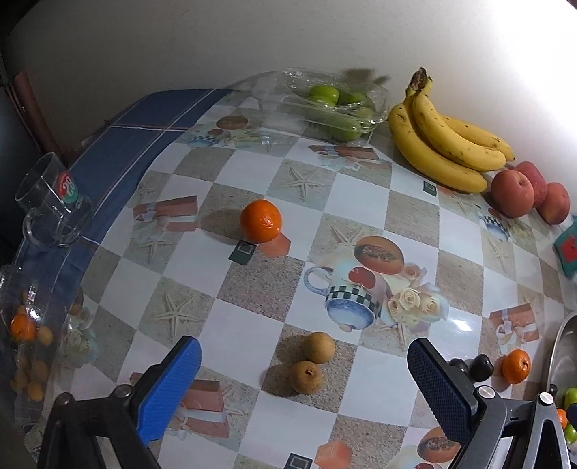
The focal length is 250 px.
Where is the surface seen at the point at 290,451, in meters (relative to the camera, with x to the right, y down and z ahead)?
(-0.001, 0.170, 0.141)

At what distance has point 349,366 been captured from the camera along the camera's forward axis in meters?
0.181

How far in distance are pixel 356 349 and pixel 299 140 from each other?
0.272m

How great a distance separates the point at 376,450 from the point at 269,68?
1.850 feet

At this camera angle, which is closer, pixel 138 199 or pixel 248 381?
pixel 248 381

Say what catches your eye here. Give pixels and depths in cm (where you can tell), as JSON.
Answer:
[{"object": "orange mandarin", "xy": [260, 220], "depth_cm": 22.0}, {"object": "glass mug", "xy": [52, 202]}]

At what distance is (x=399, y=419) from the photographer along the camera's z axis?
0.151m

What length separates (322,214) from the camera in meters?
0.261

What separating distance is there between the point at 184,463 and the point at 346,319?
20.0cm

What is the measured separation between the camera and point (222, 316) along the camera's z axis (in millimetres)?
206

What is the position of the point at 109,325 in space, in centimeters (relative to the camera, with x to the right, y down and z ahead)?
(-18.9, 8.7, 19.7)

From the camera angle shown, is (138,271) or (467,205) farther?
(467,205)

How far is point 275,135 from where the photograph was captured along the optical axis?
338 mm

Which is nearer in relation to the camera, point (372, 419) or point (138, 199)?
point (372, 419)

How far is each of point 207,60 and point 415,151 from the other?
17.15 inches

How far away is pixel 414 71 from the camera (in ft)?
1.001

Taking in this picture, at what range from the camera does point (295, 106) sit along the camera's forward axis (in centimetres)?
30.7

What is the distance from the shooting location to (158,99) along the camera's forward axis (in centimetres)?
45.3
